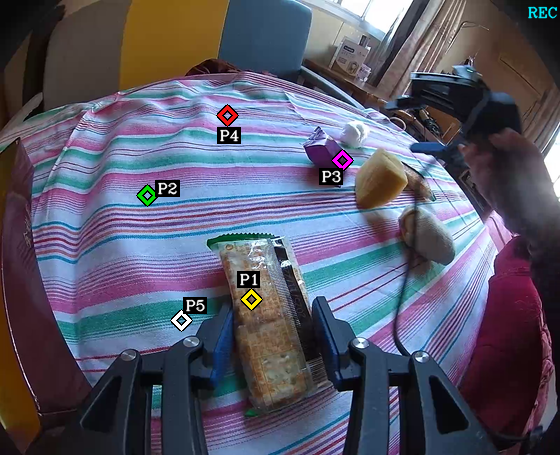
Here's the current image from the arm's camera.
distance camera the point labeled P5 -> About 4 in
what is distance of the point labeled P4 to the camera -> About 10 in
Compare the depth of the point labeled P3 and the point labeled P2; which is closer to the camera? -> The point labeled P2
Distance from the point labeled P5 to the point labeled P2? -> About 4 in
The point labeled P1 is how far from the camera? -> About 4 in
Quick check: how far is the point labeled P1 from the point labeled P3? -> About 8 in
